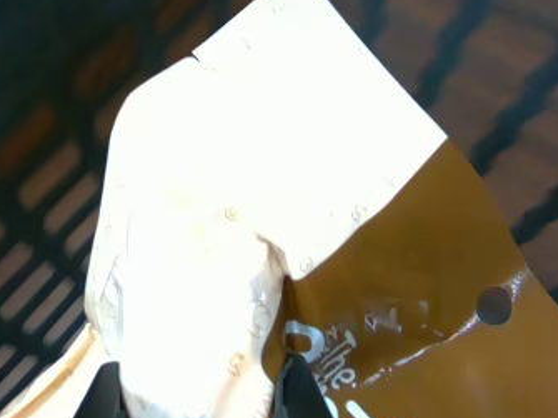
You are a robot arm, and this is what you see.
Query: How long would a straight line from point (7, 22) to point (102, 110) be?
A. 5 cm B. 4 cm
Result: A.
Query: How far into the scene is point (452, 14), counting from the camera?
A. 11 cm B. 21 cm
Result: B.
Query: distance point (457, 57) and point (522, 174)
A. 6 cm B. 2 cm C. 10 cm D. 4 cm
Result: A.
Query: Estimate the camera's range to point (522, 174).
A. 25 cm B. 44 cm
Result: A.
Query: distance from camera to point (65, 204)?
A. 9 cm B. 20 cm
Result: B.
Query: I want to know how far point (457, 57) is from the camera.
A. 55 cm B. 35 cm C. 22 cm
Result: C.
